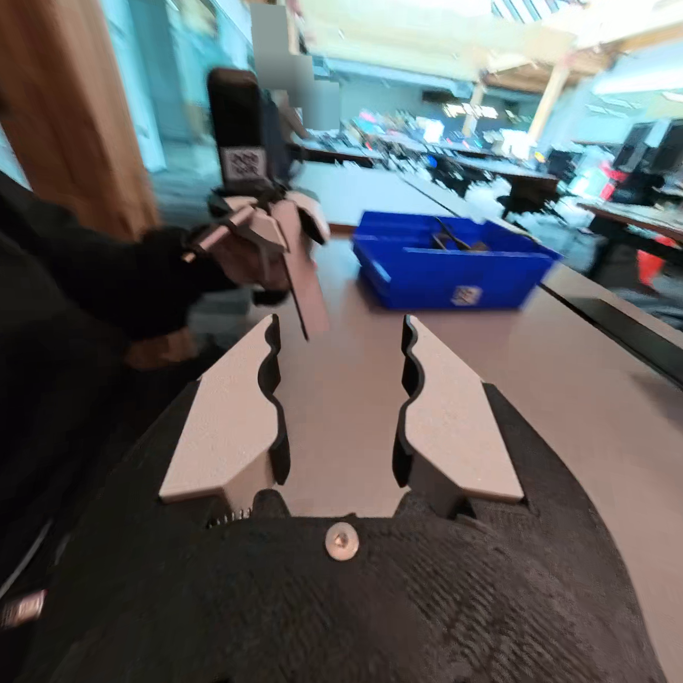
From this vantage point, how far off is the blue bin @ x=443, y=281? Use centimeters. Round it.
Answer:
44
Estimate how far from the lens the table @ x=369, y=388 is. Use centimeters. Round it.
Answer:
32
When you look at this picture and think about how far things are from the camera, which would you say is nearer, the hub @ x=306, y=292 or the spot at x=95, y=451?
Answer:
hub @ x=306, y=292
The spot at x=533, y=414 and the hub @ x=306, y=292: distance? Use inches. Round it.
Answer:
11
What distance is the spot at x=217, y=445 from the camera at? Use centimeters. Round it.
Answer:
7
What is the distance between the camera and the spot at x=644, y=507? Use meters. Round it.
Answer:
0.24
